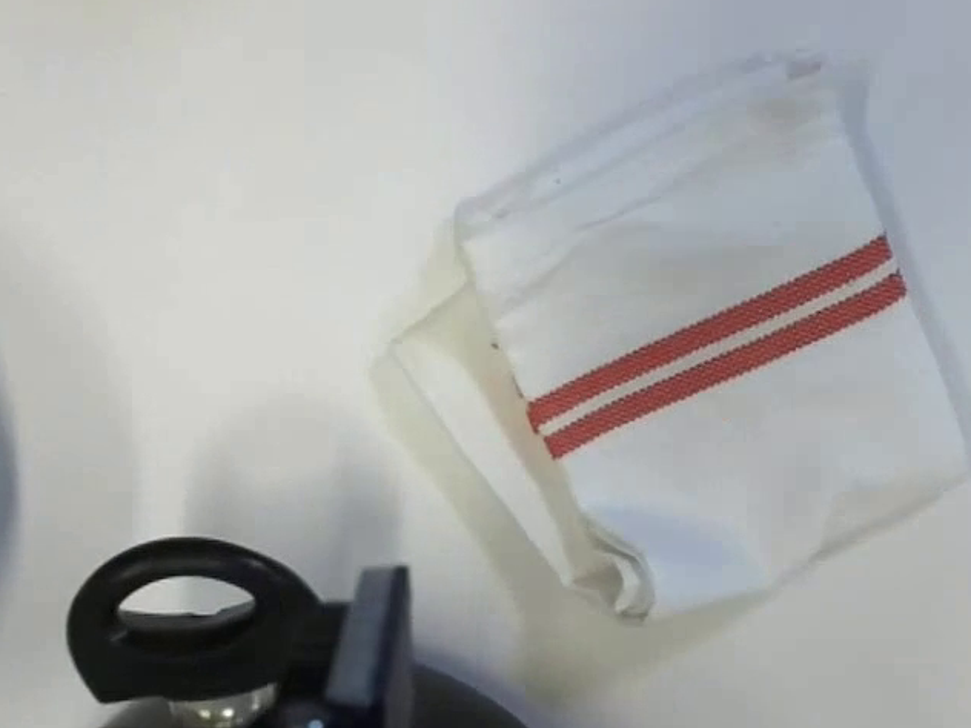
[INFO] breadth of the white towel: 17.6 cm
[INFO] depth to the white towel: 43.5 cm
